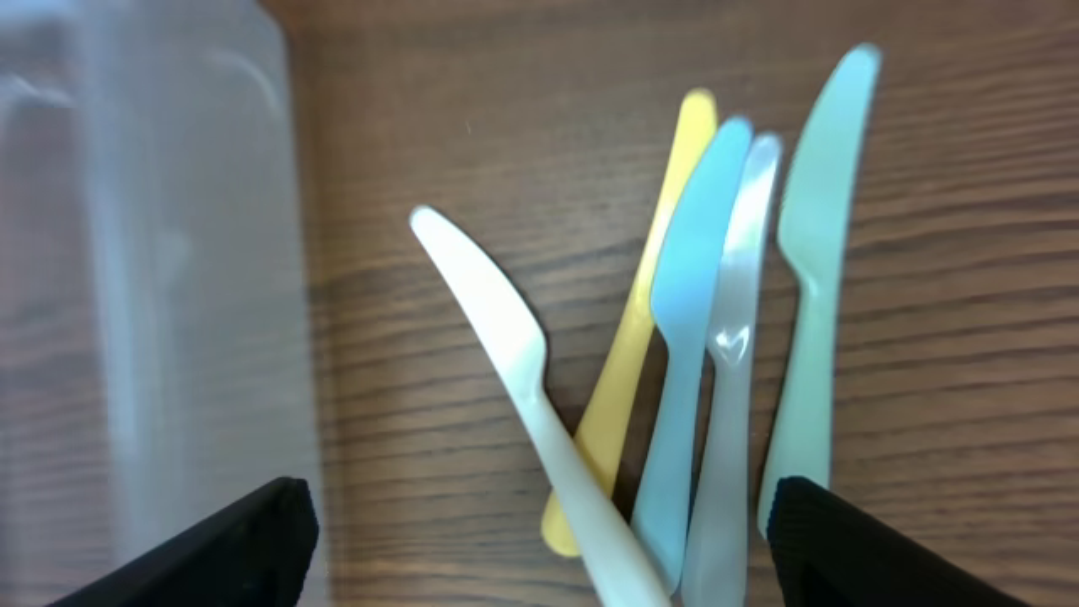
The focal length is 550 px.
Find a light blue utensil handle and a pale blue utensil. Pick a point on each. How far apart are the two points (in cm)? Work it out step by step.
Light blue utensil handle: at (661, 511), depth ≈ 19.9 cm
Pale blue utensil: at (683, 285), depth ≈ 19.4 cm
Difference across the image ≈ 8.3 cm
Depth difference = 19.9 - 19.4 = 0.5 cm
Straight-line distance = √(difference across the image² + depth difference²) = √(8.3² + 0.5²) = 8.3 cm
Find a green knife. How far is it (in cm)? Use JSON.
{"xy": [815, 216], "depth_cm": 19.0}
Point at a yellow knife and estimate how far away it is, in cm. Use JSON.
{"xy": [604, 422], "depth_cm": 20.2}
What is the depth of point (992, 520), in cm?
18.4
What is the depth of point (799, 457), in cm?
19.1
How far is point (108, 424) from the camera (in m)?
0.241
